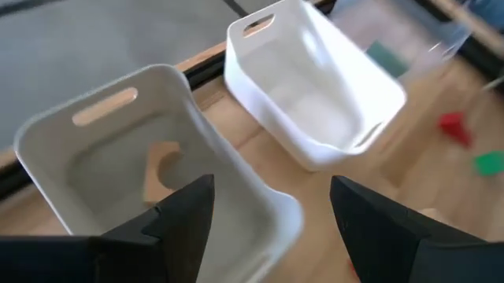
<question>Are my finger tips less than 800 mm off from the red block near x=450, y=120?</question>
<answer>Yes</answer>
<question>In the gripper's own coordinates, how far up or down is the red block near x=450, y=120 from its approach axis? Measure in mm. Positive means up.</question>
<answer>-48</answer>
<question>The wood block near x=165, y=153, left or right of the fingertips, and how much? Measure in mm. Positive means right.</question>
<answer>-100</answer>
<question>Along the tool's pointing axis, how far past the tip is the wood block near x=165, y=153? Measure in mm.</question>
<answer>142</answer>
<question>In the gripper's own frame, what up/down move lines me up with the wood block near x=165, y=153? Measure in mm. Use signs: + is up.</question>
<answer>-42</answer>
